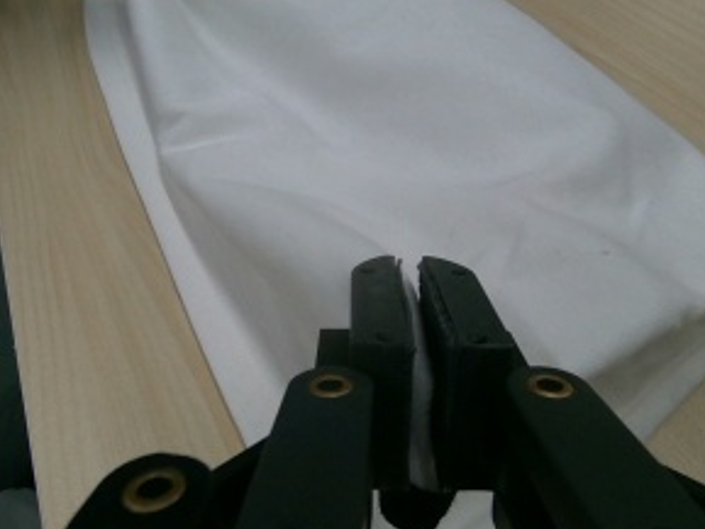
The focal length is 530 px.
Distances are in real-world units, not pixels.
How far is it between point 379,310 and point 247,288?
0.322 feet

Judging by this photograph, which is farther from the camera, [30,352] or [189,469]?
[30,352]

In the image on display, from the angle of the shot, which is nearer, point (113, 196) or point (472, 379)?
point (472, 379)

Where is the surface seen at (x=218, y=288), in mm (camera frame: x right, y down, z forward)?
(-46, 8, 183)

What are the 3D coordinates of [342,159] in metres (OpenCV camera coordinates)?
(-0.004, -0.039, 0.198)

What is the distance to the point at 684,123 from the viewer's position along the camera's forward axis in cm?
21.0

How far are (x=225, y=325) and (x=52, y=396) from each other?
0.189 feet

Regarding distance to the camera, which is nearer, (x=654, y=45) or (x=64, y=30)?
(x=654, y=45)

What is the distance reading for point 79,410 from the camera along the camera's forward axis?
164mm

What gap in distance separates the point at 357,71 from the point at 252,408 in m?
0.133

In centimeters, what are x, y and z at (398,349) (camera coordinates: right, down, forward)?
(0.7, 1.3, 7.8)

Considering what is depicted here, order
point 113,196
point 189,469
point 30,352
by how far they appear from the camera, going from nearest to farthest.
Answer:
point 189,469 < point 30,352 < point 113,196

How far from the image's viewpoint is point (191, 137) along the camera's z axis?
0.213 meters

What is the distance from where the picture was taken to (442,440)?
3.15 inches

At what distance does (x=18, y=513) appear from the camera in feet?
0.891

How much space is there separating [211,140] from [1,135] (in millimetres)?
113

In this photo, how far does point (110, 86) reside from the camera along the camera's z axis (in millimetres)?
259

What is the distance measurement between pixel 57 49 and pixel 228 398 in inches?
9.19

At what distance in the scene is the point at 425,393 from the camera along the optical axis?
0.287ft

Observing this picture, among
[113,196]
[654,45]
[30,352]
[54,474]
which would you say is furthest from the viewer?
[654,45]

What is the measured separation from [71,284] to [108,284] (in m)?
0.014

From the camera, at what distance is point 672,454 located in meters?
0.138

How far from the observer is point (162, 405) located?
0.531 feet
